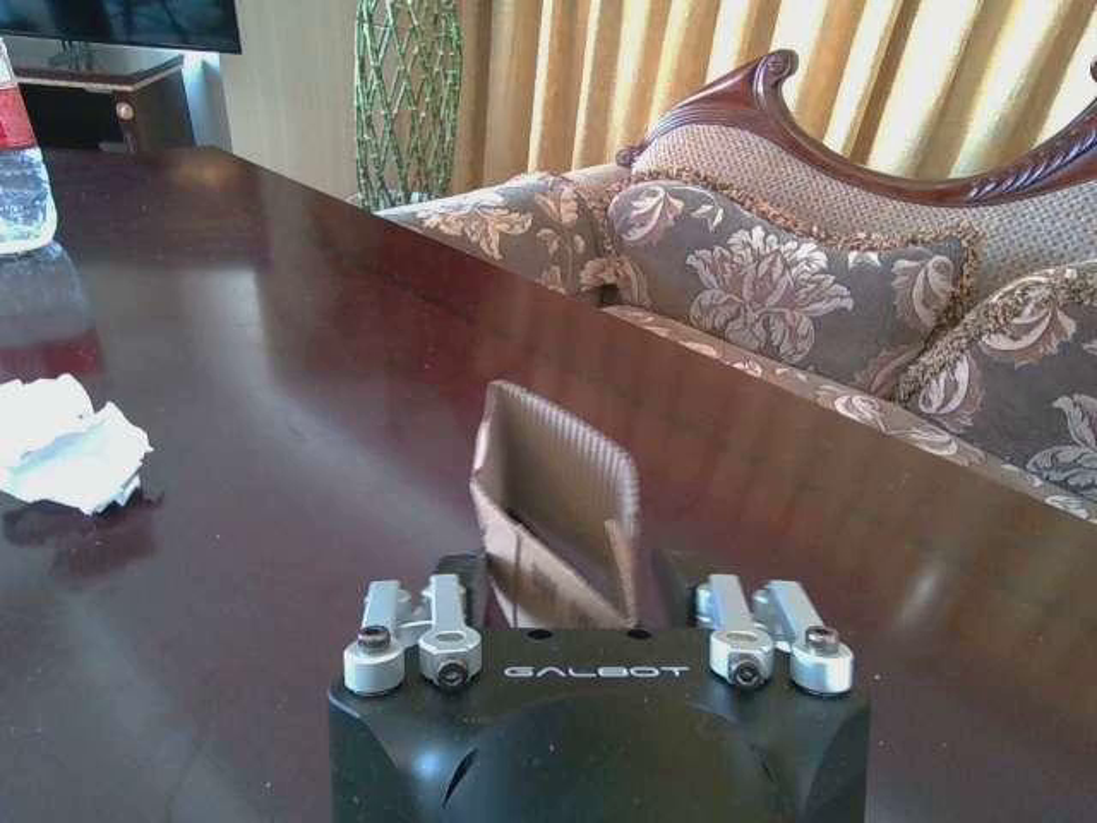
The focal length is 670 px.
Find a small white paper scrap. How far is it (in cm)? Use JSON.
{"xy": [74, 455], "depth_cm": 23.8}
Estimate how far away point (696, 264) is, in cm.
132.7
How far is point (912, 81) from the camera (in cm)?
168.8
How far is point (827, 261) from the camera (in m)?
1.228
